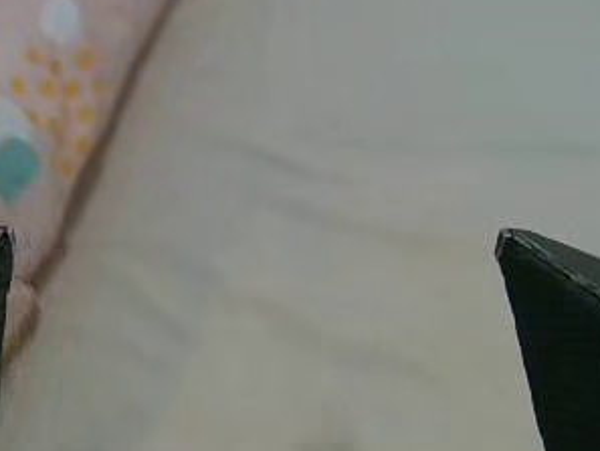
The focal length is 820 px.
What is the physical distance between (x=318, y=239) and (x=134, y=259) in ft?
0.26

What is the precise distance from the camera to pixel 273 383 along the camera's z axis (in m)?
0.30

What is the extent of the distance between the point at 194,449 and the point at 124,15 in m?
0.19

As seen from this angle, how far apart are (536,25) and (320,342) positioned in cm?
16.8

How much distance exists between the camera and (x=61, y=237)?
0.36 metres

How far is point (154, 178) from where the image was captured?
370 mm

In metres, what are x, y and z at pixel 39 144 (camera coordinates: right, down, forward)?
(-0.100, -0.031, 0.304)

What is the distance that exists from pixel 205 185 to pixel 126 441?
0.382 ft

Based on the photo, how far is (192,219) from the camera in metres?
0.35

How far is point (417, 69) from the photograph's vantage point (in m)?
0.37

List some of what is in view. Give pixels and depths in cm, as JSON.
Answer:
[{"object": "sheet", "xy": [495, 31], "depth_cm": 36.6}]

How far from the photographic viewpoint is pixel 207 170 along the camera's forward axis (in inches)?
14.50

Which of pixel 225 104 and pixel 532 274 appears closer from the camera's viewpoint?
pixel 532 274

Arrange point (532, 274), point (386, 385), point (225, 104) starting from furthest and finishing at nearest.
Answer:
point (225, 104)
point (386, 385)
point (532, 274)

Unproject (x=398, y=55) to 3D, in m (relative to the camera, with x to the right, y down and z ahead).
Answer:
(0.045, -0.078, 0.378)

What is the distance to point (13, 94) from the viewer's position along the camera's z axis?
0.957 feet

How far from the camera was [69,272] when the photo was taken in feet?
1.14

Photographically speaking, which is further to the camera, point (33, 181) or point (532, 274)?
point (33, 181)
